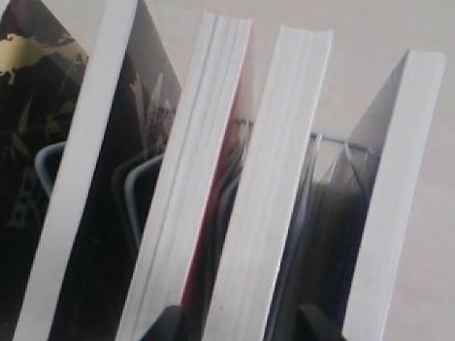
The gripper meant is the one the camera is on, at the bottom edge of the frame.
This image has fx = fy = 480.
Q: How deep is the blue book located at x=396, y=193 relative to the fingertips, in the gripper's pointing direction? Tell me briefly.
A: 34 mm ahead.
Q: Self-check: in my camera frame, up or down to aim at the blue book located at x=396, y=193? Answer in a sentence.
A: Go up.
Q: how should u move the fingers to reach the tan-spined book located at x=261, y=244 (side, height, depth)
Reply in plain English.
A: To get to the tan-spined book located at x=261, y=244: 6 mm right, 13 mm up and 29 mm forward.
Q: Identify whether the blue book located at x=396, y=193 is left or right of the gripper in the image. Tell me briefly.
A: Right for the blue book located at x=396, y=193.
